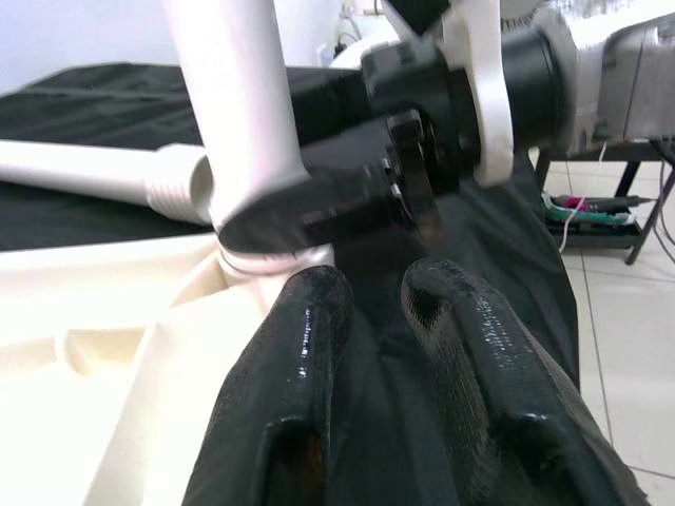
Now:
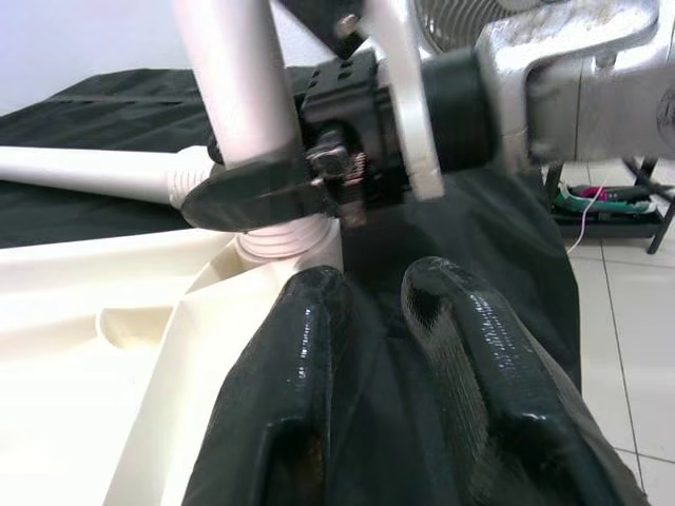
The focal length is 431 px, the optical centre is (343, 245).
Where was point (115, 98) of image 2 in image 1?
[92, 92]
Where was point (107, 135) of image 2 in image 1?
[81, 130]
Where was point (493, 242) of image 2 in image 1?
[489, 254]
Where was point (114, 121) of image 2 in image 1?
[90, 116]
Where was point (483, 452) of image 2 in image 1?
on the gripper
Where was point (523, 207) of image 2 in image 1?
[519, 217]
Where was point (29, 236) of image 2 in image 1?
out of view
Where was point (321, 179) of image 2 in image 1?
moved
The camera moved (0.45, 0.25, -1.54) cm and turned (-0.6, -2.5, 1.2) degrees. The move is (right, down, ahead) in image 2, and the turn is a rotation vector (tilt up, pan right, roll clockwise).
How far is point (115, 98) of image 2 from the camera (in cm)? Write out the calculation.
Same point in image 1: (92, 92)
Lens distortion: small
Without the rotation = (92, 92) rotated by (0.6, 2.5, -1.2) degrees = (113, 96)
Shift in x = 113 - 115 = -2 px, too small to triangulate
Depth by eye ≈ 57.1 cm
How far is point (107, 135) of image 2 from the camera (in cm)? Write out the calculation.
Same point in image 1: (81, 130)
Lens distortion: small
Without the rotation = (81, 130) rotated by (0.6, 2.5, -1.2) degrees = (103, 133)
Shift in x = 103 - 107 = -4 px, too small to triangulate
Depth by eye ≈ 46.8 cm
